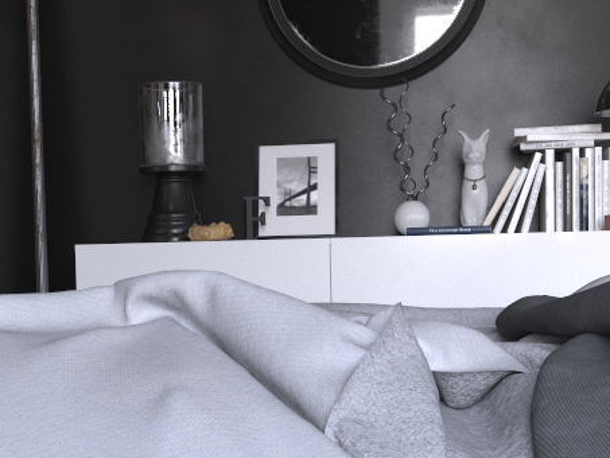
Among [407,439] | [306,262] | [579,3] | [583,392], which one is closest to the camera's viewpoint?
[407,439]

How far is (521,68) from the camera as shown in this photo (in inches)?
190

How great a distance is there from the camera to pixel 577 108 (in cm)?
479

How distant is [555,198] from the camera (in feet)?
14.7

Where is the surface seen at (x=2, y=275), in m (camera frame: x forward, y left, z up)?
(5.00, 1.29, -0.19)

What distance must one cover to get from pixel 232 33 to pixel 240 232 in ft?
2.64

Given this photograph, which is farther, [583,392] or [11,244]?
[11,244]

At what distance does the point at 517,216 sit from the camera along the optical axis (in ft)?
14.6

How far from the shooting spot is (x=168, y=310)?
1466mm

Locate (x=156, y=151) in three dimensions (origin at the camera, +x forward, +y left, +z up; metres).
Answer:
(4.65, 0.58, 0.30)

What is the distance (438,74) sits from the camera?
15.9 feet

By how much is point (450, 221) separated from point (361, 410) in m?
3.73

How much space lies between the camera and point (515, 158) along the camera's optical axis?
15.8 feet

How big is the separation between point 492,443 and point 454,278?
2980 mm

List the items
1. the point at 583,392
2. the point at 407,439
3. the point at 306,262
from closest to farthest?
the point at 407,439, the point at 583,392, the point at 306,262

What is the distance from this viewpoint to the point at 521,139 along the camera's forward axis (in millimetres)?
4524

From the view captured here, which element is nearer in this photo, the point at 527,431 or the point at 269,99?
the point at 527,431

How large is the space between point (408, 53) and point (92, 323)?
354 cm

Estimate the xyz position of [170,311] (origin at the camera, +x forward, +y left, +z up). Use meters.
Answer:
(1.47, 0.17, -0.10)

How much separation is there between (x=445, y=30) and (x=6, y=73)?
181 cm

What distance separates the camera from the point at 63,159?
16.4 ft

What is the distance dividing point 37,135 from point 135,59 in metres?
1.53

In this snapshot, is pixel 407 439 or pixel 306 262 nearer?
pixel 407 439
